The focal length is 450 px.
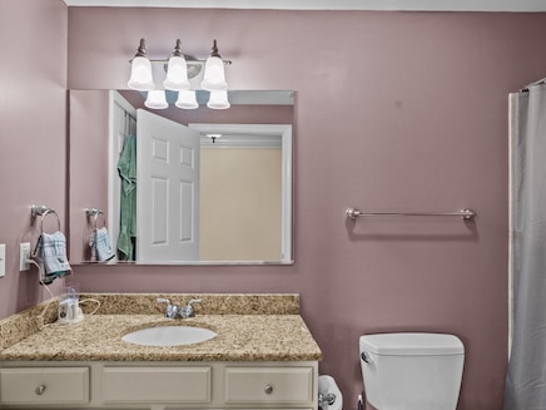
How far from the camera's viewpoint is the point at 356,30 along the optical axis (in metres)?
2.19

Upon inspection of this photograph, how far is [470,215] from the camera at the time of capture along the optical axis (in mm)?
2162

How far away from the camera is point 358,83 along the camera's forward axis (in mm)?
2185

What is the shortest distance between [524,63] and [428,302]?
4.00 feet

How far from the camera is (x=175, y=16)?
213 centimetres

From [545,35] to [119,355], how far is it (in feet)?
7.72

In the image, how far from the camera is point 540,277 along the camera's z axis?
1.99m

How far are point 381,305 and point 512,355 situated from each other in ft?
2.05

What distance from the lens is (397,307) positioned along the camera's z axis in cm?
216

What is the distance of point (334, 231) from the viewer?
216cm

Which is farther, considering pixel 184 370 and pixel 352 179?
pixel 352 179

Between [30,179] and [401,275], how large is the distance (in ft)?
5.50

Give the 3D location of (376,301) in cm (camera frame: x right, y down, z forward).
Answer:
(48, 46, 216)

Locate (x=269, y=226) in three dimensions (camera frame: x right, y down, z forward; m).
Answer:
(-0.02, 0.10, 2.13)

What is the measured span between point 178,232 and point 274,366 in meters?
0.82

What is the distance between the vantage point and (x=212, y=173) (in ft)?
6.91

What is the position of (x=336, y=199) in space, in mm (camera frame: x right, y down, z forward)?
(296, -22, 2165)

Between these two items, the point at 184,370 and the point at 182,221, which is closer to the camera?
the point at 184,370

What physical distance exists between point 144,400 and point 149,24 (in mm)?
1638

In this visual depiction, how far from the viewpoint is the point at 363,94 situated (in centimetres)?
219
